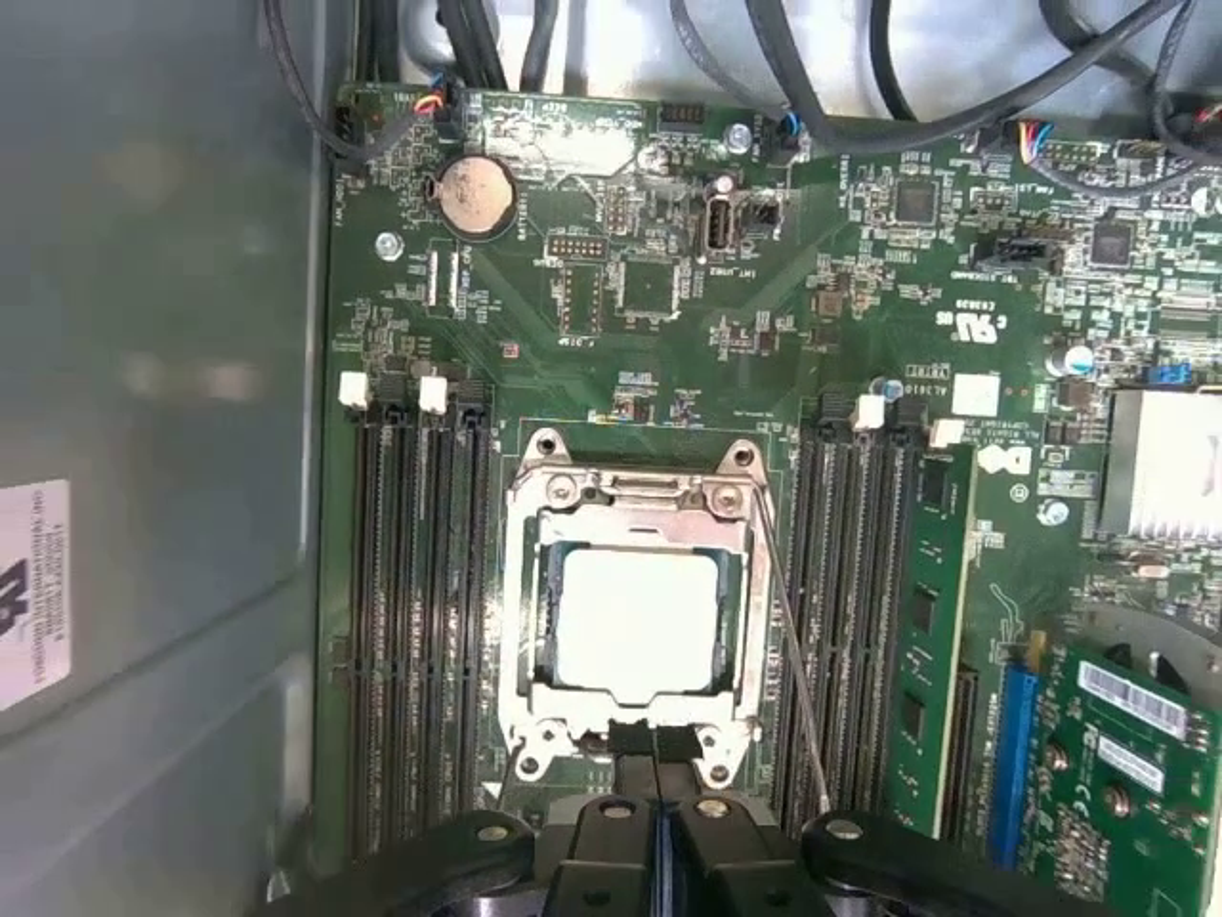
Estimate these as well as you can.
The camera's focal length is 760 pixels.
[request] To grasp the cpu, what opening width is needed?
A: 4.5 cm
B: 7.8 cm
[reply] A
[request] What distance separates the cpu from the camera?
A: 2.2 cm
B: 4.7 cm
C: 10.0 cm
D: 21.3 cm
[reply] D
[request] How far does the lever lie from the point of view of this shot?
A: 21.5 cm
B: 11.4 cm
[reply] A
